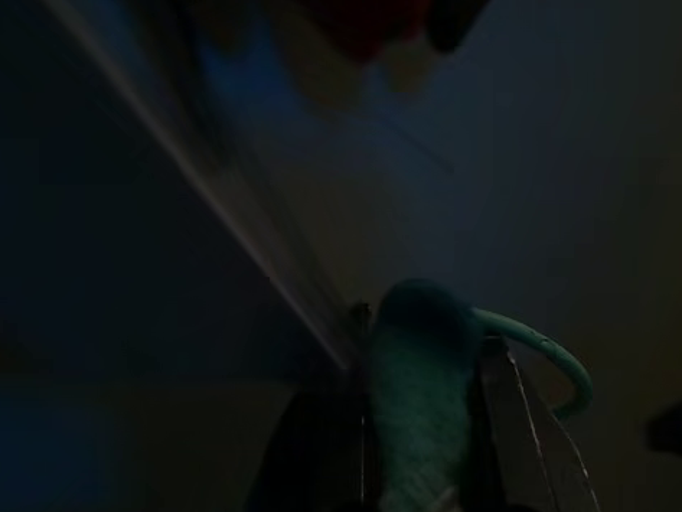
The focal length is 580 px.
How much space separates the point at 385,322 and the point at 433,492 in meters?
0.03

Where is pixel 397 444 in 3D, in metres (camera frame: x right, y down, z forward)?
(0.007, 0.025, 0.075)

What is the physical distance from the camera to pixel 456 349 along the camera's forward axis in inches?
3.48

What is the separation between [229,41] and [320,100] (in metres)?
0.02

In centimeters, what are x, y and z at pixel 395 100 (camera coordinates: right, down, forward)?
(1.2, -3.4, 12.5)

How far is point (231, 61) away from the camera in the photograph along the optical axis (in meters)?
0.10

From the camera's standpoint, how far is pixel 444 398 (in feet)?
0.27

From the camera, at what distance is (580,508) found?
0.07 meters

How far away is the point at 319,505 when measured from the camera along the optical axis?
0.07 meters

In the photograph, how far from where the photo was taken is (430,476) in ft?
0.24

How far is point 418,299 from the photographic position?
0.09 meters

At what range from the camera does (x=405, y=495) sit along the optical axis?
7.0 cm

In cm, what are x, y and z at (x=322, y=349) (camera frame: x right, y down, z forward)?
(-0.3, 1.5, 9.0)

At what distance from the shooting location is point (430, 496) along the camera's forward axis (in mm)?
71
